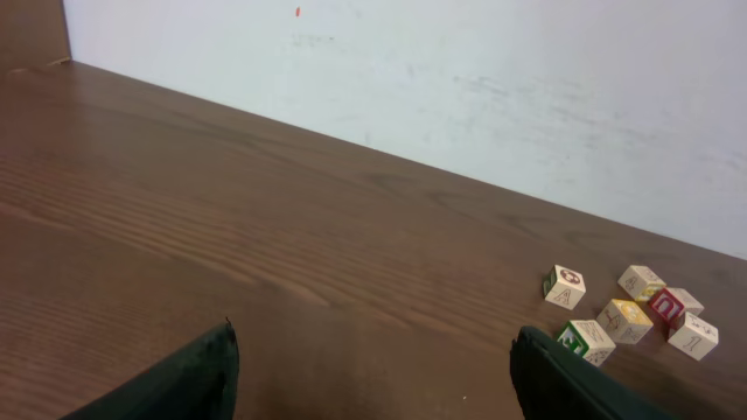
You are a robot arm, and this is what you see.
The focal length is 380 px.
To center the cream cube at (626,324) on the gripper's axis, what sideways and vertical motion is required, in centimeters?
23.8 centimeters right; 18.3 centimeters down
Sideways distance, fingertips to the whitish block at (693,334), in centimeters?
31.6 centimeters right
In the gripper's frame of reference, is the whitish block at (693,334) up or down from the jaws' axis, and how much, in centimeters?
20.3 centimeters down
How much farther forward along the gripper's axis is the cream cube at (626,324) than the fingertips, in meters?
0.203 meters
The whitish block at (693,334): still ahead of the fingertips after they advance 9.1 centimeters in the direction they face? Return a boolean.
True
